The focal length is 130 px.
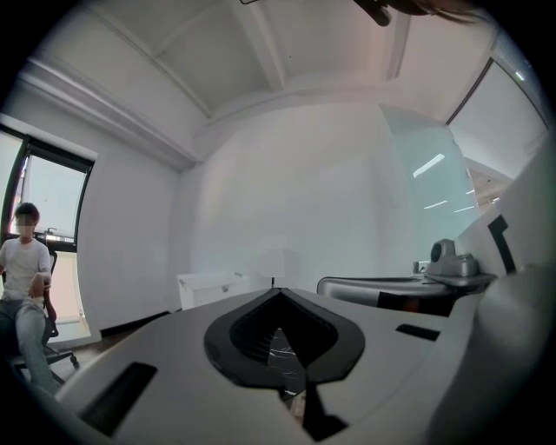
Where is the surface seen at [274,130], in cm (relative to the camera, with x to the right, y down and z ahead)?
(-4.0, -87.7, 110.5)

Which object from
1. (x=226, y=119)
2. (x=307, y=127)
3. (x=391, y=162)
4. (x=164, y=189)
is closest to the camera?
(x=391, y=162)

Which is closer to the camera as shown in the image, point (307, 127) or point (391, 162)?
point (391, 162)

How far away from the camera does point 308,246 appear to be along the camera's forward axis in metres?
0.88

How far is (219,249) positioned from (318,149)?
1.19 meters

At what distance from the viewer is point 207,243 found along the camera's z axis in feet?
3.78

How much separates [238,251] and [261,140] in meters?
1.04

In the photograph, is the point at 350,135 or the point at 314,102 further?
the point at 314,102

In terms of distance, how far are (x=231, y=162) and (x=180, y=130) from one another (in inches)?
40.28

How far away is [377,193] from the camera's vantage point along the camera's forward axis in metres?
0.78

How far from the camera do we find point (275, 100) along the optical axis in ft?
4.28

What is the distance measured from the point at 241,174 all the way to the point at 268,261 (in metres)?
0.81

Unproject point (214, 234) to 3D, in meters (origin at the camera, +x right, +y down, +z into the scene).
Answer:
(-0.594, 0.110, 1.141)

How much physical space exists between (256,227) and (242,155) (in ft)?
2.40

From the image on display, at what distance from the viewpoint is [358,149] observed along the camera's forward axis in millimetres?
851

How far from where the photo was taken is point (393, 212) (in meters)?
0.72

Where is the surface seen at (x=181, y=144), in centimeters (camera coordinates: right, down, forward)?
(-97.3, -78.0, 102.3)

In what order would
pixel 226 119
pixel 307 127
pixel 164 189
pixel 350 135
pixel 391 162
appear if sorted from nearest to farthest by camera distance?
pixel 391 162
pixel 350 135
pixel 307 127
pixel 164 189
pixel 226 119

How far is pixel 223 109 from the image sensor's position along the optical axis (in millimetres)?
1604

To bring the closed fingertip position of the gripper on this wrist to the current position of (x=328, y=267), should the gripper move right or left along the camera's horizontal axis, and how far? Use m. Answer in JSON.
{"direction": "right", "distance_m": 0.329}

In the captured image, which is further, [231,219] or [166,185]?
[166,185]

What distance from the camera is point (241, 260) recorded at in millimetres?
1018

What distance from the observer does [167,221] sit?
1.37m

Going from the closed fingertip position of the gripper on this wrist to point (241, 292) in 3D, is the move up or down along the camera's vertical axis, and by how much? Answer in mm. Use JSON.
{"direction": "down", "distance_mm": 339}

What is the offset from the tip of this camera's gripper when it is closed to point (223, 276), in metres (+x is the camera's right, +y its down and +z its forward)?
(-0.374, 0.313, 0.697)

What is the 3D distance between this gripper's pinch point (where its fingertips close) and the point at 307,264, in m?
0.81

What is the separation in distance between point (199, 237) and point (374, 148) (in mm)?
1756
